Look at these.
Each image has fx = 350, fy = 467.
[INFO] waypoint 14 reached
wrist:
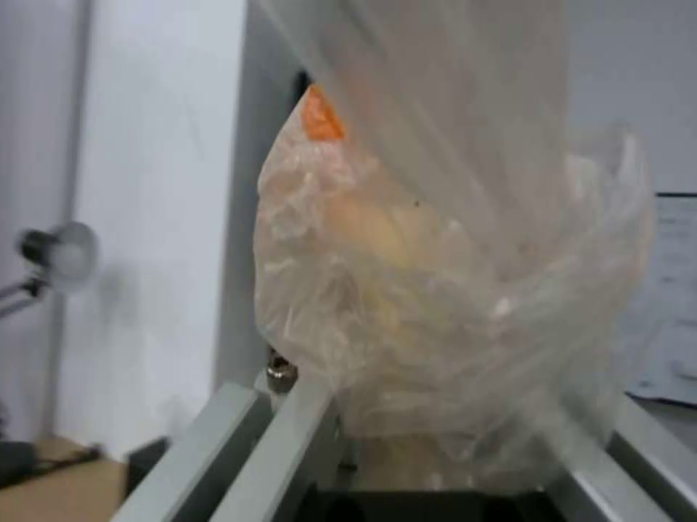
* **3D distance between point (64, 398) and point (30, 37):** 792 millimetres
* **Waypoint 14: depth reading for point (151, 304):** 891 millimetres
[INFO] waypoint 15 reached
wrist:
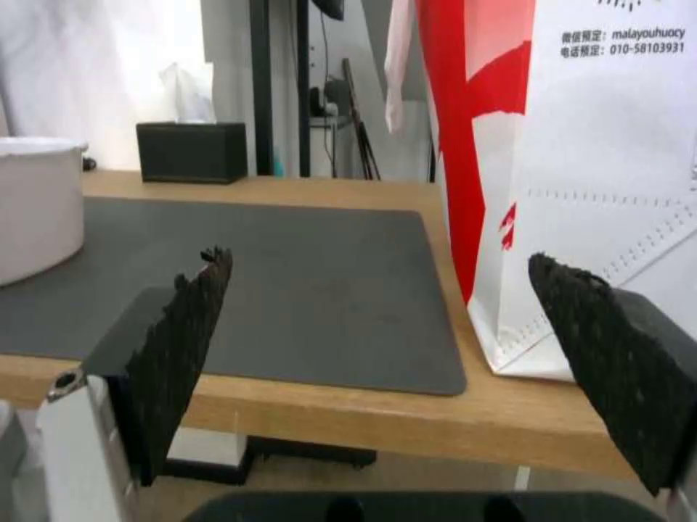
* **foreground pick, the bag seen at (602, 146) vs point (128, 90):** the bag seen at (602, 146)
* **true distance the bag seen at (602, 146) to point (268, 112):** 911 millimetres
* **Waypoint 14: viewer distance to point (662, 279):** 2158 millimetres
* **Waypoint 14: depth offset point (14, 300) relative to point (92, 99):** -172 millimetres
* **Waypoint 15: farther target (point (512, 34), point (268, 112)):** point (268, 112)
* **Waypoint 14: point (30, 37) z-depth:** 1018 millimetres
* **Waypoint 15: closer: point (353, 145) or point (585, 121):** point (585, 121)
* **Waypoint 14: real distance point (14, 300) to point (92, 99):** 451 millimetres
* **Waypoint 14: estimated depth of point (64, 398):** 977 millimetres
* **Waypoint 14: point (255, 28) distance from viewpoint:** 871 millimetres
